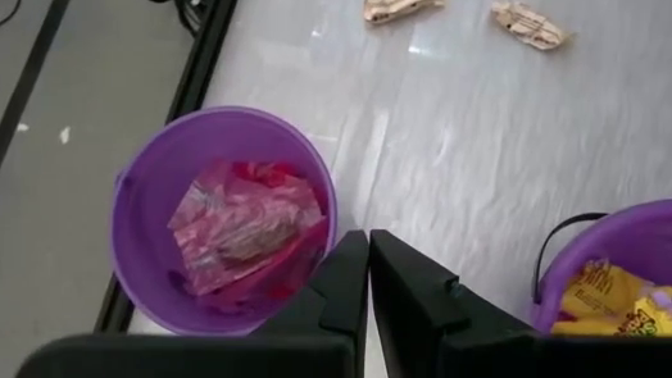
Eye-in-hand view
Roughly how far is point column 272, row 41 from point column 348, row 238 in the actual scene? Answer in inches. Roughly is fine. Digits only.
14
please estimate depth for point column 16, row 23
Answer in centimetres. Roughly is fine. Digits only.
150
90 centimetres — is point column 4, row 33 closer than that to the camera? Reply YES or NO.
NO
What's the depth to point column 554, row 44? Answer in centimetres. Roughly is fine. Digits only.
36
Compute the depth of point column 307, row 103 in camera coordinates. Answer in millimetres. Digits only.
389
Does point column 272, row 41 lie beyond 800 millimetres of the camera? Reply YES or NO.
NO
